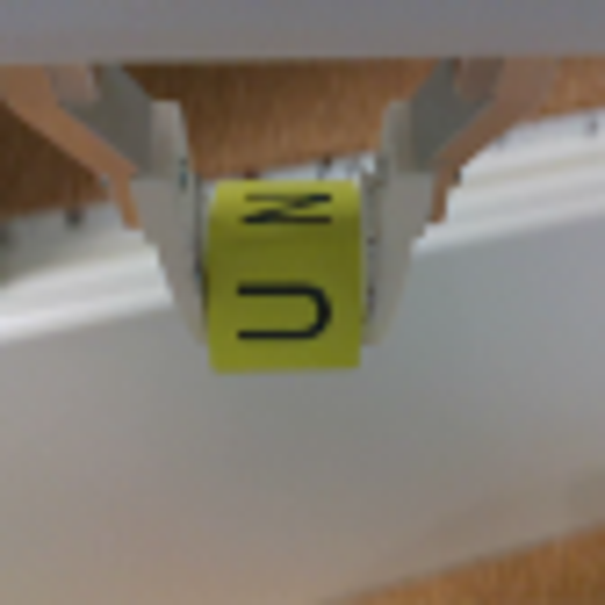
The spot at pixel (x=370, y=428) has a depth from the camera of 314 mm.
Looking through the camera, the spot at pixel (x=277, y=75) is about 351 mm away.
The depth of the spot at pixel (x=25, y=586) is 334 mm.
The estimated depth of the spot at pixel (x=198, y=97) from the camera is 350 mm.
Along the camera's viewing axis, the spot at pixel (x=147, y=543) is 335 mm out.
